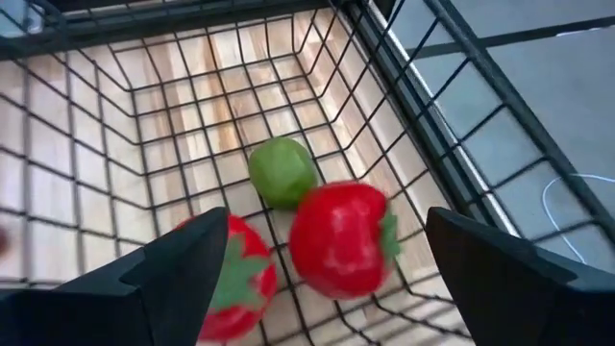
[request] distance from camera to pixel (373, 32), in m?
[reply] That's 0.302 metres.
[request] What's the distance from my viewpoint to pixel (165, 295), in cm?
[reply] 6.8 centimetres, roughly.
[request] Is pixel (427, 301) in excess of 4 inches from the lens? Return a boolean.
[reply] True
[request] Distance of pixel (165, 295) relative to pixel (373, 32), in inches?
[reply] About 11.8 inches, straight-line.
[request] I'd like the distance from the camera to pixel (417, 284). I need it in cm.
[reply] About 21.8 centimetres.
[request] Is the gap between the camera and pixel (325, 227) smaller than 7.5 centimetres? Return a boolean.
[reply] False
